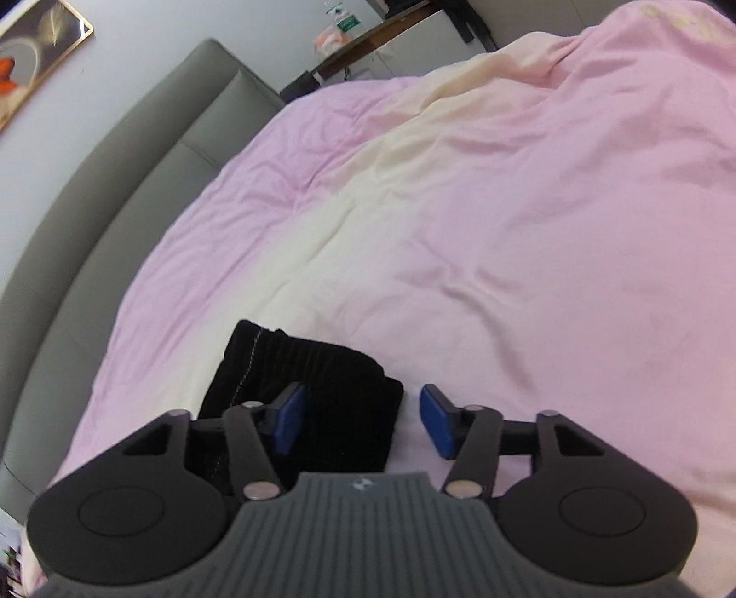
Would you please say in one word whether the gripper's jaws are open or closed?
Open
Tell me how far it is between the grey headboard seen at (106, 193) and the surface at (609, 374). [mm] Just the number.
1023
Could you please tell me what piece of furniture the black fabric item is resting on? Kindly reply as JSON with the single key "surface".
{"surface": "bed"}
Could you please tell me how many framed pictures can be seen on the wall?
One framed picture
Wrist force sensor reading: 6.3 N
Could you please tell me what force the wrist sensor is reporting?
The wrist force sensor is reporting 6.3 N.
